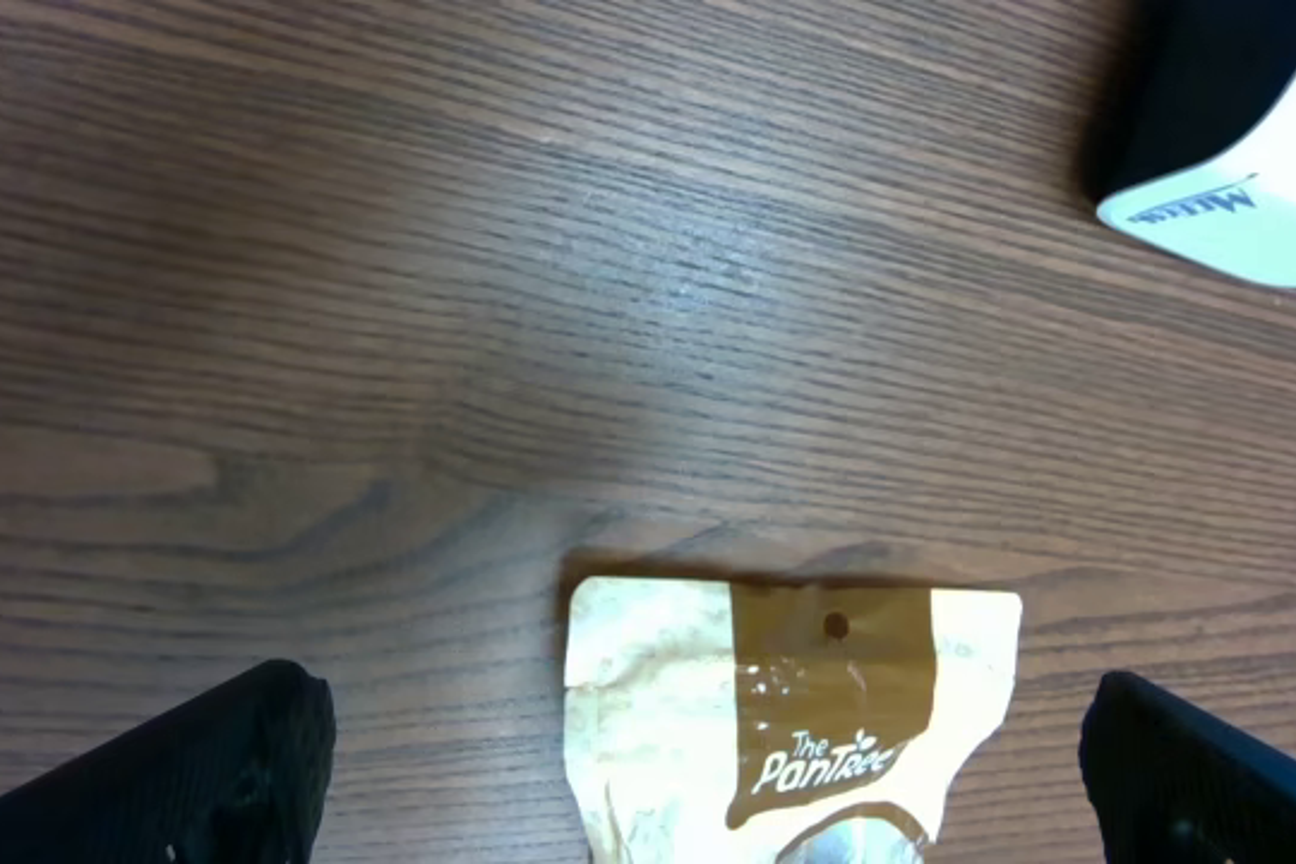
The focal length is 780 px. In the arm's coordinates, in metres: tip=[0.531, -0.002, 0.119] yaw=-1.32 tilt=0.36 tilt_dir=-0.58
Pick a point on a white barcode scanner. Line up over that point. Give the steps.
White barcode scanner: at (1282, 171)
Where the gripper would land: (571, 465)
Error right in the picture: about 0.157 m
Error up in the picture: about 0.075 m
Picture right, in the arm's axes = (cos(yaw), sin(yaw)) = (cos(-1.32), sin(-1.32)) = (0.248, -0.969)
Picture up, in the arm's axes = (-sin(yaw), cos(yaw)) = (0.969, 0.248)
Move = error right * picture right + error up * picture up = 0.157 * (0.248, -0.969) + 0.075 * (0.969, 0.248) = (0.112, -0.134) m
New position = tip + move = (0.531, -0.002) + (0.112, -0.134) = (0.643, -0.136) m
Length of the move = sqrt(0.112^2 + (-0.134)^2) = 0.175 m
Lined up before moving (within 0.02 m)? 0.175 >= 0.02, so no
